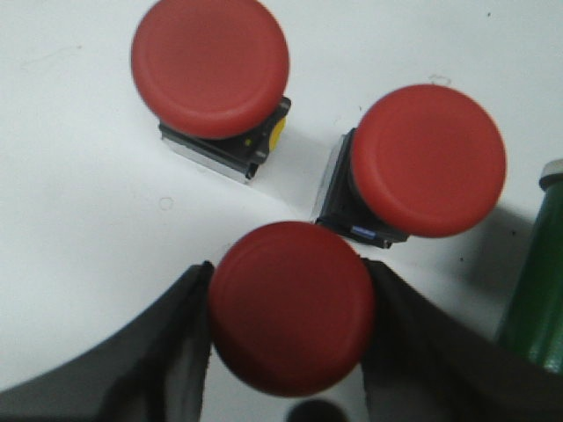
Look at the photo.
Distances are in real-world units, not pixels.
The Euclidean distance from the spot at (337, 223) to the spot at (281, 301) measures fifty-five millimetres.
The camera depth at the spot at (230, 163) is one hundred forty-six millimetres.
Between the spot at (116, 344) and the spot at (337, 223), the one that lies farther from the camera is the spot at (337, 223).
Between the spot at (91, 149) and the spot at (325, 315), the nearer to the camera turns out to be the spot at (325, 315).
The spot at (281, 301) is at a depth of one hundred millimetres.
